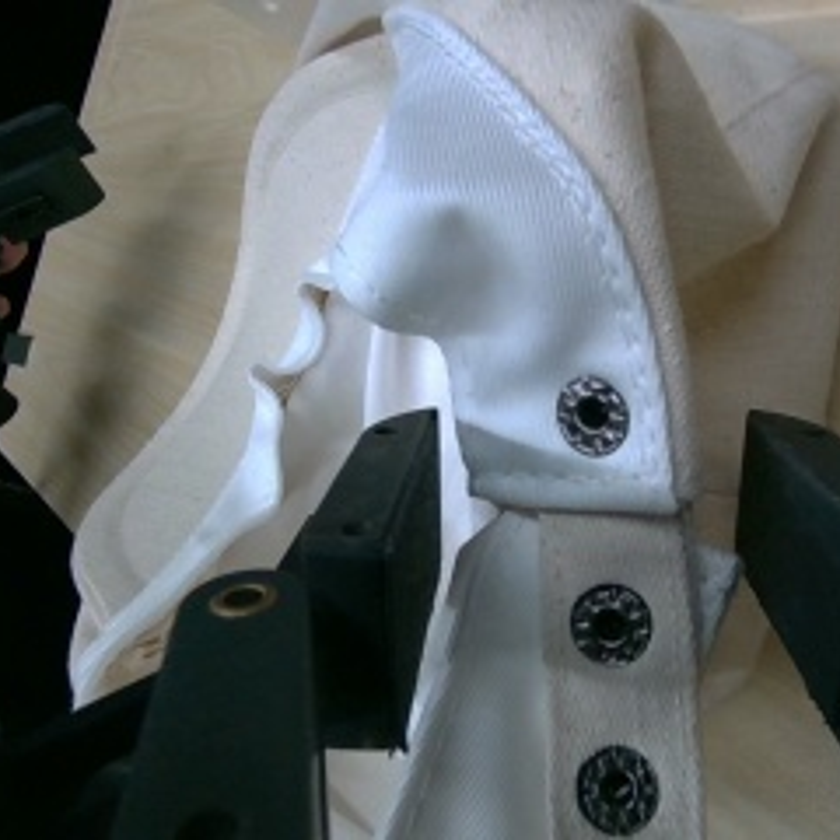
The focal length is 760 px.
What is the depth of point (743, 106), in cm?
11.4
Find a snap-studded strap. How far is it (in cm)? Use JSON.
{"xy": [603, 614], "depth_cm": 8.3}
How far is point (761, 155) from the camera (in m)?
0.110
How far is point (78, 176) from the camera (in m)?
0.292
